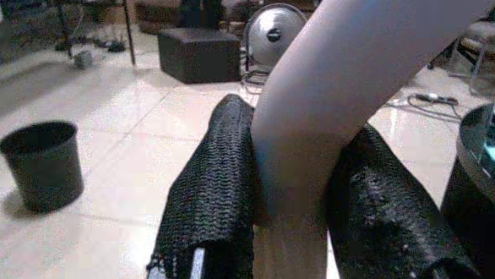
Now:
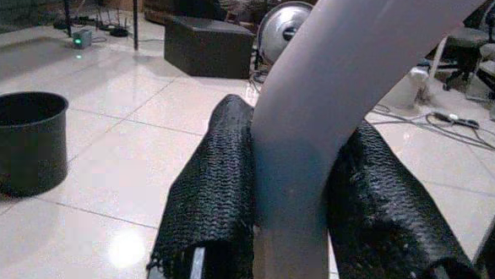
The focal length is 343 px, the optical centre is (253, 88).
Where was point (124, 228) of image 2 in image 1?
[137, 230]
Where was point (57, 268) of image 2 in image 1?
[85, 267]
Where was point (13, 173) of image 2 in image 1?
[38, 193]
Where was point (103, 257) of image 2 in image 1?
[122, 255]
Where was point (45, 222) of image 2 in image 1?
[70, 232]
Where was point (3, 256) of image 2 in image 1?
[40, 262]
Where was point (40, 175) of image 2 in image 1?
[61, 192]
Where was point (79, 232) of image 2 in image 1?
[100, 237]
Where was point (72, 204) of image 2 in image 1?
[91, 214]
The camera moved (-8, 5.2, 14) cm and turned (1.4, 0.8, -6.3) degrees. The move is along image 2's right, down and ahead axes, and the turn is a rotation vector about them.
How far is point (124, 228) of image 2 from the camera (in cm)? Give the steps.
Same point in image 1: (137, 230)
Lens distortion: small
Corrected for the turn = (137, 230) rotated by (-1.4, -0.8, 6.3) degrees = (115, 227)
Disparity in x = 115 - 124 = -9 px, too small to triangulate
Depth ~ 90.3 cm
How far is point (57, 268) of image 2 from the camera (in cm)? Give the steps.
Same point in image 1: (85, 267)
Lens distortion: small
Corrected for the turn = (85, 267) rotated by (-1.4, -0.8, 6.3) degrees = (57, 259)
Disparity in y = 259 - 268 = -9 px, too small to triangulate
Depth ~ 78.2 cm
